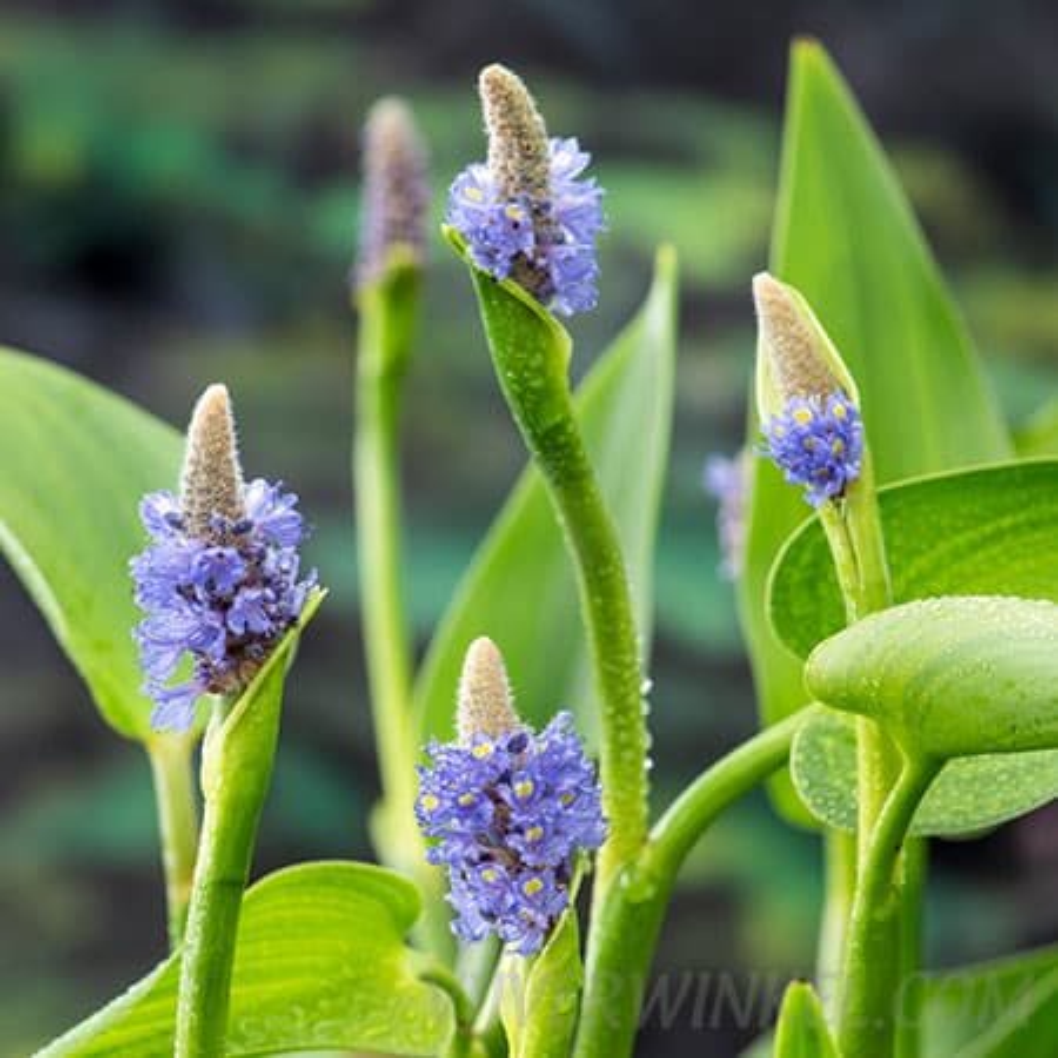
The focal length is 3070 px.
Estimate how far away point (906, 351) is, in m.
0.972
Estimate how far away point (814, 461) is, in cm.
67.0
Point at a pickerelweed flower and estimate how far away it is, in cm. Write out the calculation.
Pixel: (215, 572)
Edges: (186, 730), (226, 391)
Span in the image = √((226 - 186)² + (730 - 391)²) = 341 px
Real span ≈ 7.1 cm
Depth = focal length × real span / span in the image = 3070 × 7.1 / 341 = 63.9 cm
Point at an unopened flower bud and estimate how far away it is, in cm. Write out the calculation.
Pixel: (805, 396)
Edges: (769, 276), (831, 499)
Span in the image = √((831 - 769)² + (499 - 276)²) = 231 px
Real span ≈ 5.1 cm
Depth = focal length × real span / span in the image = 3070 × 5.1 / 231 = 67.8 cm
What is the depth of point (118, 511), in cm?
86.8
